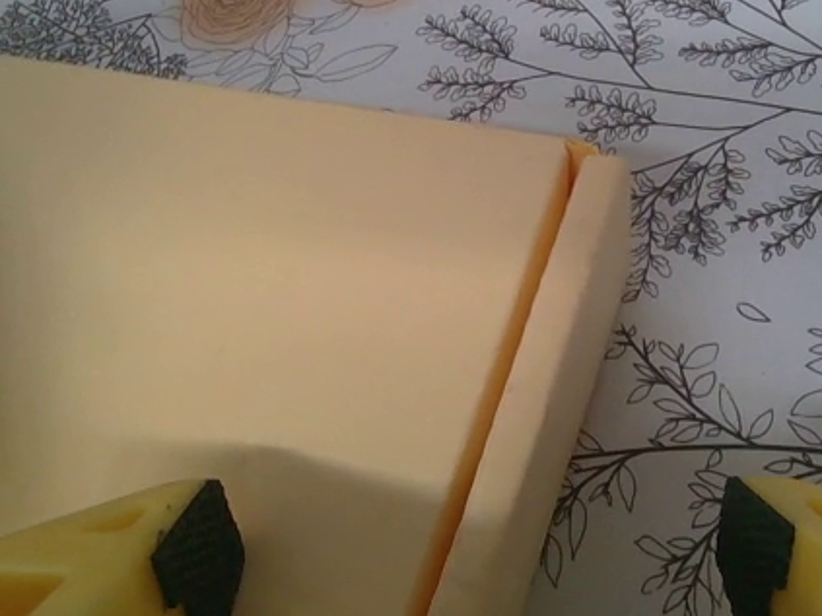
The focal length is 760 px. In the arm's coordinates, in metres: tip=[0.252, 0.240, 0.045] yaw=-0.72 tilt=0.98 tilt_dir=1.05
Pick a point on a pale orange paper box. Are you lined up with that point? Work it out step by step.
Pale orange paper box: at (191, 306)
Where the gripper would land, going straight down: (477, 516)
Error right in the picture ~ -0.040 m
Error up in the picture ~ 0.031 m
Picture right, in the arm's axes = (cos(yaw), sin(yaw)) = (cos(-0.72), sin(-0.72)) = (0.752, -0.659)
Picture up, in the arm's axes = (-sin(yaw), cos(yaw)) = (0.659, 0.752)
Move = error right * picture right + error up * picture up = -0.040 * (0.752, -0.659) + 0.031 * (0.659, 0.752) = (-0.010, 0.050) m
Goal = tip + move = (0.252, 0.240) + (-0.010, 0.050) = (0.242, 0.290) m
Length of the move = sqrt((-0.010)**2 + 0.050**2) = 0.051 m
Lined up (within 0.02 m)? 0.051 >= 0.02, so no
